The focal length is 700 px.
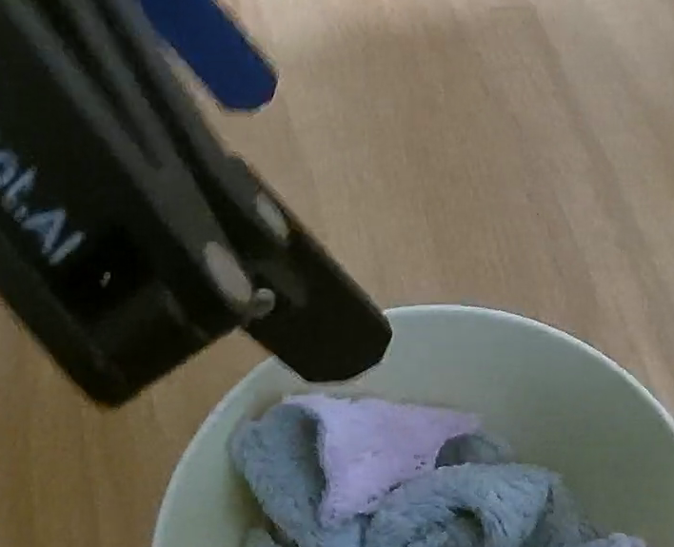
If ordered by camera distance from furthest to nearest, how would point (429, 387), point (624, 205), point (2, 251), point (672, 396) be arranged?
point (624, 205) → point (672, 396) → point (429, 387) → point (2, 251)

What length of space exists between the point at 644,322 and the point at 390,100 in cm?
14.1

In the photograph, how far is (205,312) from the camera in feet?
0.282

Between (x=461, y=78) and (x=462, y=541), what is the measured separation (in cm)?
22.6

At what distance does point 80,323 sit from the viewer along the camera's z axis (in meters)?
0.080

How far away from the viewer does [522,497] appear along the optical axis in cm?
13.5

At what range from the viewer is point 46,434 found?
230 millimetres

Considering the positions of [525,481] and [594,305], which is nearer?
[525,481]

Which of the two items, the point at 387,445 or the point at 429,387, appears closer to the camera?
the point at 387,445

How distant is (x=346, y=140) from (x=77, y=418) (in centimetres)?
14.9

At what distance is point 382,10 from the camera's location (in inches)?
13.40

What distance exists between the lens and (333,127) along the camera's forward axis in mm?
295

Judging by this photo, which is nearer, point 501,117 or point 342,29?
point 501,117

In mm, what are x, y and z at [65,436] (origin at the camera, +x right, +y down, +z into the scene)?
(-93, 52, 229)

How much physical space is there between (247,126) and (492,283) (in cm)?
12.7

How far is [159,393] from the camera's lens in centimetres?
23.3

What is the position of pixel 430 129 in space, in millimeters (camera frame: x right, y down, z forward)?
(37, -59, 289)

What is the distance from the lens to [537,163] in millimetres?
273

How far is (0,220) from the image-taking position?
0.073 m

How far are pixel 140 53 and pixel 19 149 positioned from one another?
0.032 meters

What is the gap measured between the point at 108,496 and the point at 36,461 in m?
0.032

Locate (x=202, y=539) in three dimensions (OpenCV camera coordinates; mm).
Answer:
(-28, 53, 138)

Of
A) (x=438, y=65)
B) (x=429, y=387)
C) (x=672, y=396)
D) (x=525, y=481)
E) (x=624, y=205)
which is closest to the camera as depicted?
(x=525, y=481)
